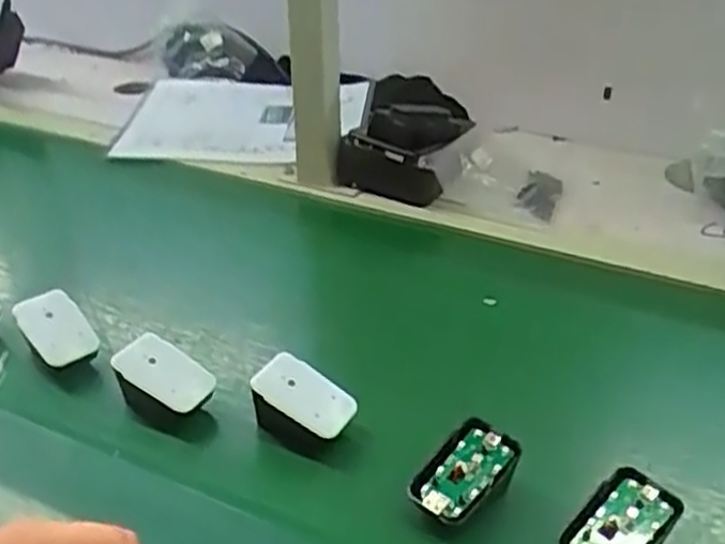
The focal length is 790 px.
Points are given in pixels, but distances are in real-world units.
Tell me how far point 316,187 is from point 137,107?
0.333 meters

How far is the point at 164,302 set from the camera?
0.940m

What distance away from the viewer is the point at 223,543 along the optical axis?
49.8 cm

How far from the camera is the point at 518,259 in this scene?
71.1 centimetres

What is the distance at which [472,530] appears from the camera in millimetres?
467

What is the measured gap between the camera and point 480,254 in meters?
0.718

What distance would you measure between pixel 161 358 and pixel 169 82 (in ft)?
1.771

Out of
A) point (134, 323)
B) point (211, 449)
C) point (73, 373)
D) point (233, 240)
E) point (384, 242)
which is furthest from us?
point (134, 323)

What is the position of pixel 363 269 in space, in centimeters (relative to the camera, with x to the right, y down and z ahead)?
(0.1, -0.3, 79.2)

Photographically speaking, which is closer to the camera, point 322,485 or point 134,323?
point 322,485

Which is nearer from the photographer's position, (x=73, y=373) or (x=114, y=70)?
(x=73, y=373)

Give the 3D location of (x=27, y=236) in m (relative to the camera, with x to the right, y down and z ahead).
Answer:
(-0.420, -0.045, 0.987)

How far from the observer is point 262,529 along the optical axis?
49.3cm

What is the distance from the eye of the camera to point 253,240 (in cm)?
85.4

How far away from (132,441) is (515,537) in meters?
0.261

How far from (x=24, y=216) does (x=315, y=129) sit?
0.442 m

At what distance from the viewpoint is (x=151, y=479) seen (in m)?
0.517

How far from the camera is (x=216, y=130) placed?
0.953 metres

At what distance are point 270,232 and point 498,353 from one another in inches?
10.71

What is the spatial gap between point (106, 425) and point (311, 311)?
1.097ft

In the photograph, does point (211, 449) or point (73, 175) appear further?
point (73, 175)

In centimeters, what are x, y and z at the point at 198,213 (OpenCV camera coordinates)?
(-18.5, -6.6, 88.8)

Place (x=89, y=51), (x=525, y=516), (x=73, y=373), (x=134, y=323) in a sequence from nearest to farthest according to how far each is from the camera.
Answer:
(x=525, y=516), (x=73, y=373), (x=134, y=323), (x=89, y=51)
